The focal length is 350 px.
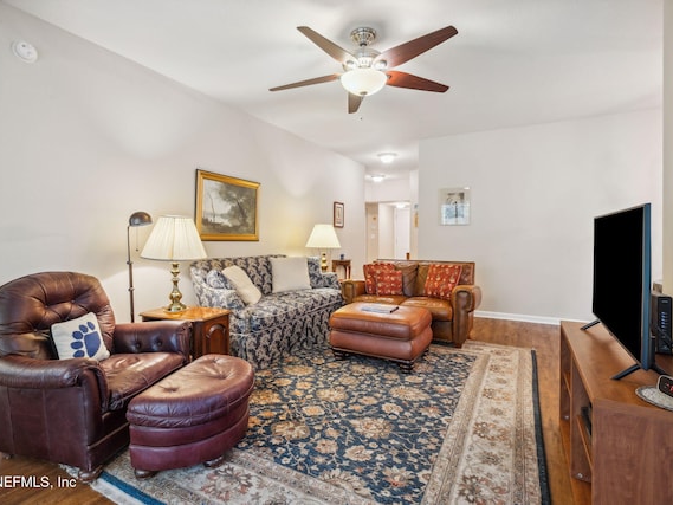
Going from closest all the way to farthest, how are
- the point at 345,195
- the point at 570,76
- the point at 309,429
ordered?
the point at 309,429
the point at 570,76
the point at 345,195

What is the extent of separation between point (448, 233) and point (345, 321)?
288cm

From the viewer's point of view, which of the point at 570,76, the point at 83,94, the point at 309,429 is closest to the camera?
the point at 309,429

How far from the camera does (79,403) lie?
1573 millimetres

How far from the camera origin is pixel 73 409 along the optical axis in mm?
1576

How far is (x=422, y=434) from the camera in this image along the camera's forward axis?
203cm

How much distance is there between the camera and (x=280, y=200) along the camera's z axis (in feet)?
16.0

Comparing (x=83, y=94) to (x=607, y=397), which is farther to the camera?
(x=83, y=94)

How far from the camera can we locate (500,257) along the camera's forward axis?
503 centimetres

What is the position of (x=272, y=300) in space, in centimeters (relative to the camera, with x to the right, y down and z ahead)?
(-65, 49, 352)

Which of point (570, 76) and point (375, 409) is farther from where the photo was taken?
point (570, 76)

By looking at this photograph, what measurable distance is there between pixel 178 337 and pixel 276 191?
2.89 metres

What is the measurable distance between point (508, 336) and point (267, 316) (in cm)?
282

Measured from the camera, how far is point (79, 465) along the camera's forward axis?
1.60 m

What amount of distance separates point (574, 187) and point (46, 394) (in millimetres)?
5559

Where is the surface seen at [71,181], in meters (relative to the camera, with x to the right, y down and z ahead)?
(-1.96, -0.52, 2.50)

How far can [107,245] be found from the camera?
2741 mm

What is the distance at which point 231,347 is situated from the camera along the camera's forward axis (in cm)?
301

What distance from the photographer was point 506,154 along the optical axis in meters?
4.96

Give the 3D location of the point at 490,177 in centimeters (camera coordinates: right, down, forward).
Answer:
(219, -107, 507)

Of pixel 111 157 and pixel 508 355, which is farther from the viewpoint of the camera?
pixel 508 355

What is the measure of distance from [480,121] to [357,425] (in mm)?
4075

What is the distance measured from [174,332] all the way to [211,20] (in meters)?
2.12
